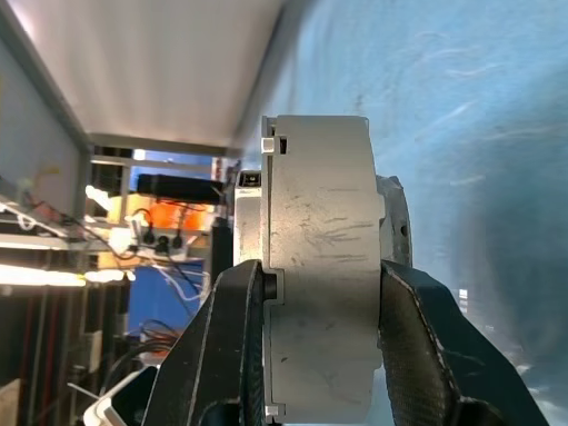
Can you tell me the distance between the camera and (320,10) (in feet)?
1.379

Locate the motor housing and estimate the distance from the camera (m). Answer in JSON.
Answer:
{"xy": [319, 266], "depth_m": 0.091}

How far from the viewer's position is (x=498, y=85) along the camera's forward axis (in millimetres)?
161

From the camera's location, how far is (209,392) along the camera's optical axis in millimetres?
61

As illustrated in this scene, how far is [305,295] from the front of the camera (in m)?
0.092

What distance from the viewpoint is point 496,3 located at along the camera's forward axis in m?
0.167

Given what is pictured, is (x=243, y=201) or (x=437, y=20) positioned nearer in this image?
(x=243, y=201)

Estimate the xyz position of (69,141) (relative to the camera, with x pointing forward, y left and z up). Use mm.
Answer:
(1068, 530, 175)

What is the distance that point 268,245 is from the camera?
0.304ft

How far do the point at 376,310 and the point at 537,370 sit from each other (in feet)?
0.230

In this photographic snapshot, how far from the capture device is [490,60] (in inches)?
6.58

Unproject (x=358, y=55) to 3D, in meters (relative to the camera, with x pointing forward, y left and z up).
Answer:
(0.307, -0.051, 0.108)

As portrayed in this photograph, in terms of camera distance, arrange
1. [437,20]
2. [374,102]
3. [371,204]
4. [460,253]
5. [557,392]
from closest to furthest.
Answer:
1. [371,204]
2. [557,392]
3. [460,253]
4. [437,20]
5. [374,102]

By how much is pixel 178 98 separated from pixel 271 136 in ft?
2.980

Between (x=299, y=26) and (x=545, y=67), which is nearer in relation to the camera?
(x=545, y=67)

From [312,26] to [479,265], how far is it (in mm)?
353

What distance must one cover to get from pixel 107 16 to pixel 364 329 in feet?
2.531

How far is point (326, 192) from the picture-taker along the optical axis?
3.80 inches
